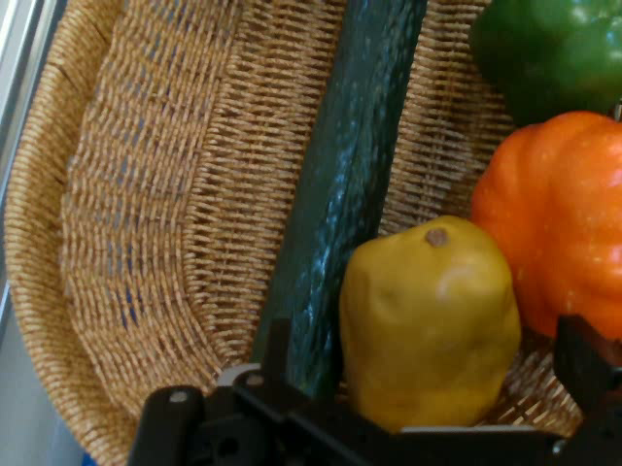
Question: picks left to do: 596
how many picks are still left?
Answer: there are 596 picks left.

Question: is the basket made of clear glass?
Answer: no, the basket is woven, in a tan wicker style.

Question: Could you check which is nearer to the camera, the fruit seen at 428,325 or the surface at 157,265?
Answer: the fruit seen at 428,325

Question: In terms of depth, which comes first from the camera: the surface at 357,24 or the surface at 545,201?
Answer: the surface at 545,201

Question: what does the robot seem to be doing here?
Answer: it looks like the gripper is reaching into the basket to pick up or place produce.

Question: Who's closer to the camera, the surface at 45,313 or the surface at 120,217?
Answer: the surface at 45,313

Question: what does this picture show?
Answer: a woven basket seen from above holding a long dark green cucumber, a lumpy yellow fruit, an orange pumpkin-like item and a green pepper, with black gripper parts at the bottom edge.

